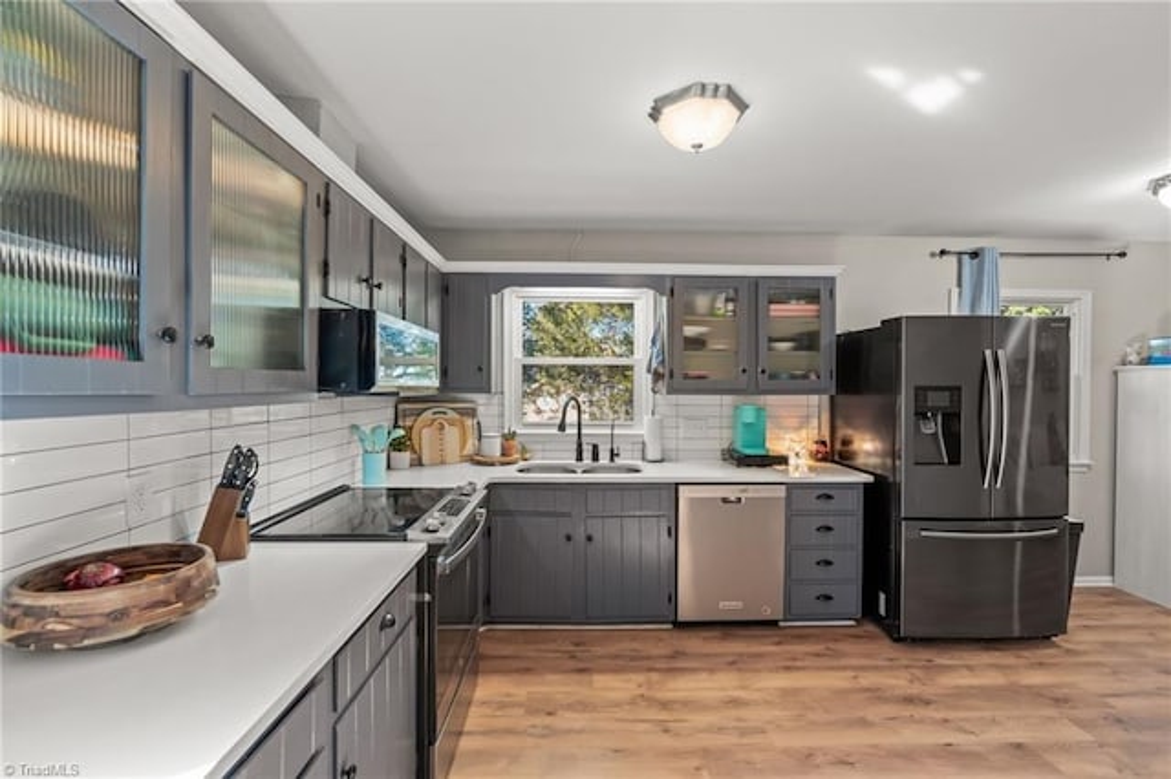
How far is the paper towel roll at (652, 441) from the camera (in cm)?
384.8
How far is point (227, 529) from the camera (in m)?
1.685
